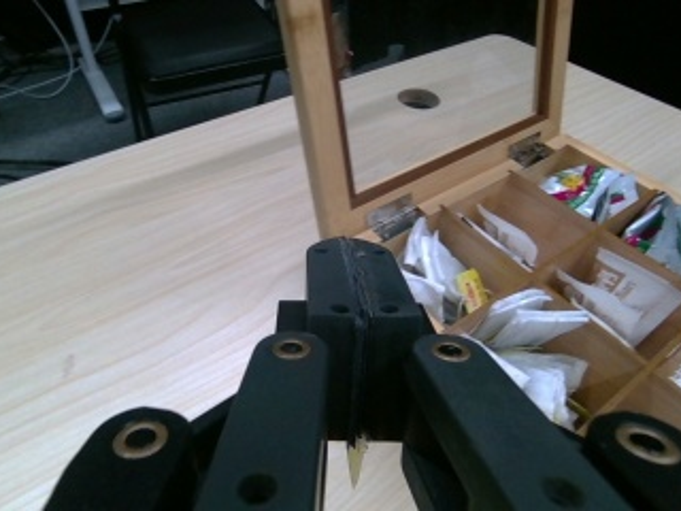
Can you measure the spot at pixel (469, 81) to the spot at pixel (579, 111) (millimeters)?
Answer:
304 millimeters
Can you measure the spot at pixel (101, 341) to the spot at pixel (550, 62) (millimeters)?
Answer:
378 millimeters
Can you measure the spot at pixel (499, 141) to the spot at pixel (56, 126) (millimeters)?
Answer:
1741 millimeters
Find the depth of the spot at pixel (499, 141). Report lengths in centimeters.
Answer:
33.9 centimeters
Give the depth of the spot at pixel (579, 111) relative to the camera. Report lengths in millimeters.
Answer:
560 millimeters
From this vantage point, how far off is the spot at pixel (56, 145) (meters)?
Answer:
1.516 meters
